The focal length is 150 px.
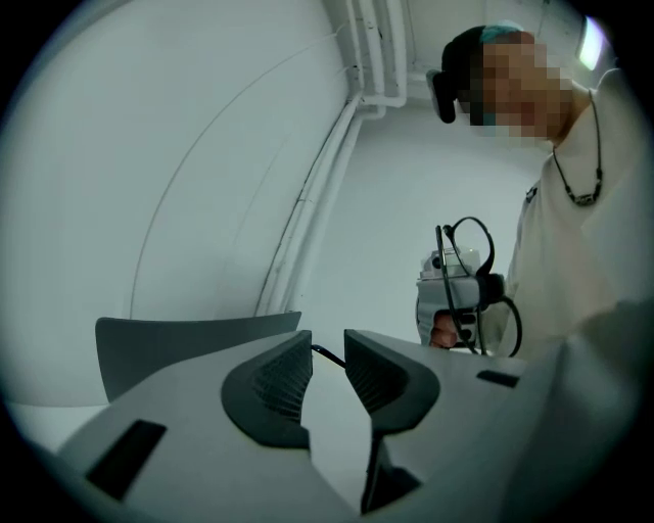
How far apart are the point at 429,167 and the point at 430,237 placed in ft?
1.770

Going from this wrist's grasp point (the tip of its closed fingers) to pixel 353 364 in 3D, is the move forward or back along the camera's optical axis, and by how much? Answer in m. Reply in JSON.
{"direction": "back", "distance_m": 0.024}

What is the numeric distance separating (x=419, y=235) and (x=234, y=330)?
94.5 cm

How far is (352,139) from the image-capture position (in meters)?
0.980

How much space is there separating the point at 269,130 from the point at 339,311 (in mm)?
876

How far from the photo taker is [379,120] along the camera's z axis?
1.103m

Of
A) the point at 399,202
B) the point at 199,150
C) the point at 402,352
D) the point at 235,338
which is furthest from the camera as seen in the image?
the point at 399,202

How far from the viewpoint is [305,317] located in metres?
0.829

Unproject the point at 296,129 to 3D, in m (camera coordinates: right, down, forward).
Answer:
(-0.144, -0.592, 0.582)

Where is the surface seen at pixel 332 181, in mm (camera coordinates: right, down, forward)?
(28, -482, 913)

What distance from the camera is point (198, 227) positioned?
0.348m

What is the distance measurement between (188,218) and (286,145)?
1.612ft

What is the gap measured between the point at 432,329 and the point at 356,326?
2.156ft

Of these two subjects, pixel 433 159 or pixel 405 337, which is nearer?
pixel 405 337

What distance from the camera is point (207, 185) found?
1.105 ft

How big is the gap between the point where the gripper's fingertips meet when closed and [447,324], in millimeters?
132

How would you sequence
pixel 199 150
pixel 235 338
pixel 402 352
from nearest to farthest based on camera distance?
pixel 402 352, pixel 199 150, pixel 235 338

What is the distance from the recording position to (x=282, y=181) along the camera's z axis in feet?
2.023

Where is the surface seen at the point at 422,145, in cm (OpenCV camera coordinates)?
(72.2, -86.1, 91.9)

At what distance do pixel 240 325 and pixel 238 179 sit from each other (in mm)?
463

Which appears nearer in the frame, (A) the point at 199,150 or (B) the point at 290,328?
(A) the point at 199,150

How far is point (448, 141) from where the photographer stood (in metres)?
0.862

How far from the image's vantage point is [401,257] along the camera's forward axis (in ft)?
2.566

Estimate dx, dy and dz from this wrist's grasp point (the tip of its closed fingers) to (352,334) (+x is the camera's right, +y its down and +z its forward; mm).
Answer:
(7, -6, -21)

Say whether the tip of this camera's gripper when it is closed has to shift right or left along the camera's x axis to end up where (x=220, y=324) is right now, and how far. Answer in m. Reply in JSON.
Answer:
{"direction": "left", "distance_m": 0.298}

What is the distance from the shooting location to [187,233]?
0.321 m
